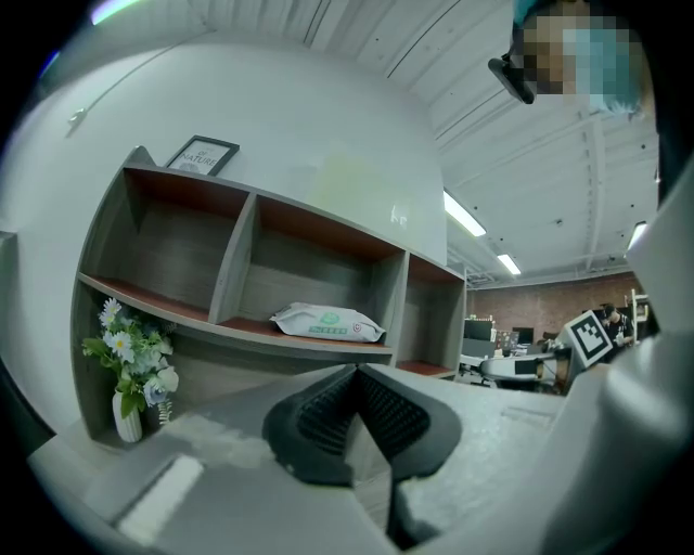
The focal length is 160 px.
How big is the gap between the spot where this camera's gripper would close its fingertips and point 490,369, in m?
0.194

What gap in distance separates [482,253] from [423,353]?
12.166 feet

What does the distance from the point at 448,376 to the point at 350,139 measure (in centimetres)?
86.3

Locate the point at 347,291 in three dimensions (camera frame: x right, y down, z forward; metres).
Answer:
(-0.011, 0.024, 0.411)

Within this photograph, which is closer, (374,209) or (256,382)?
(256,382)

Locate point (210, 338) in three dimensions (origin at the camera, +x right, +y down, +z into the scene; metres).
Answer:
(-0.282, 0.114, 0.257)

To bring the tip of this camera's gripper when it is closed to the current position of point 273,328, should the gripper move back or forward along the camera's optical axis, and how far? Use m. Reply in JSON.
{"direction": "forward", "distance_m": 0.163}

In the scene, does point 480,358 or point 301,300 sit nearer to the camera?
point 301,300

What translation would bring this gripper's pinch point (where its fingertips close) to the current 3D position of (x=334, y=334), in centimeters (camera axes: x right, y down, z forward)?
(-3.8, 3.7, 16.0)

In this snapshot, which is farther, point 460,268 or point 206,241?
point 460,268

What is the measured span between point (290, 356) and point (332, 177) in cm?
49.7

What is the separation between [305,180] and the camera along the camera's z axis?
0.402 meters

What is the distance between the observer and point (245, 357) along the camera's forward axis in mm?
292

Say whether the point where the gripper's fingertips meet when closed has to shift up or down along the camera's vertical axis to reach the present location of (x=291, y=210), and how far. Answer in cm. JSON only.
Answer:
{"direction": "up", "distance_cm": 17.6}

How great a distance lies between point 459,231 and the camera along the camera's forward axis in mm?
2572

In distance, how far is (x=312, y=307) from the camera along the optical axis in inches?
10.97

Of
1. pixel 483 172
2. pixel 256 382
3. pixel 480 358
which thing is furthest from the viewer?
pixel 480 358

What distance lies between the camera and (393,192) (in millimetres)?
540

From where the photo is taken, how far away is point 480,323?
1944mm

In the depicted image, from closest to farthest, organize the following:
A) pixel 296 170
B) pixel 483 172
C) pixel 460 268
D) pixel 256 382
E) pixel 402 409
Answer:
1. pixel 402 409
2. pixel 256 382
3. pixel 296 170
4. pixel 460 268
5. pixel 483 172

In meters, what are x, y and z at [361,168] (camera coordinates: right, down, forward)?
(0.033, -0.389, 0.494)

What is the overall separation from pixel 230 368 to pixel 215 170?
1.501 feet

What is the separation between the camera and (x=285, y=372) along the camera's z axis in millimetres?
324

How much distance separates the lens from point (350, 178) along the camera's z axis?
46.9 cm

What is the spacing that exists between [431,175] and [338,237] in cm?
70.3

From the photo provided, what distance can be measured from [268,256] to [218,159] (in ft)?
0.970

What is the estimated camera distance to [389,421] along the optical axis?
7.3cm
